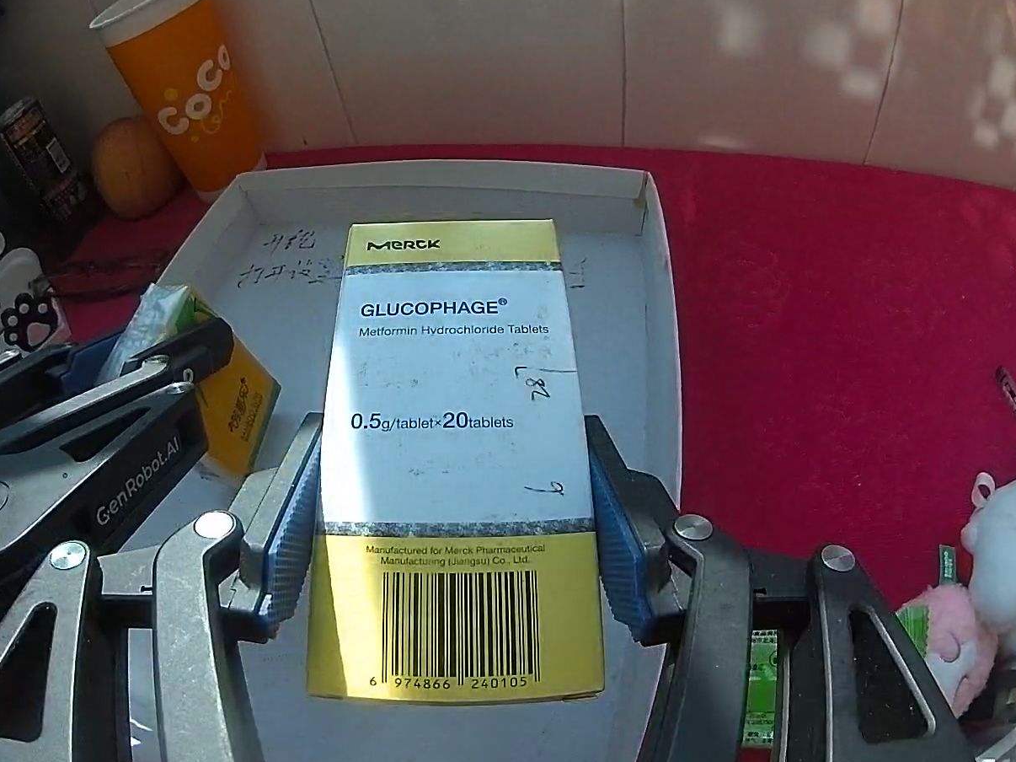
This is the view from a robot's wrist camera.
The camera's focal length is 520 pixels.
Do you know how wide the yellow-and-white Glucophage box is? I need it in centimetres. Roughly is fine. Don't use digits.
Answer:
five centimetres
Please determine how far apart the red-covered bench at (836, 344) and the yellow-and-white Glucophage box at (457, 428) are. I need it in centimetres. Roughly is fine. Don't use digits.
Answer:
twenty-two centimetres
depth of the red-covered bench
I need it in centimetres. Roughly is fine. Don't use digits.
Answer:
twenty-one centimetres
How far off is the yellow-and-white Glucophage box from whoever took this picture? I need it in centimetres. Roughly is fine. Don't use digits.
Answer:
ten centimetres
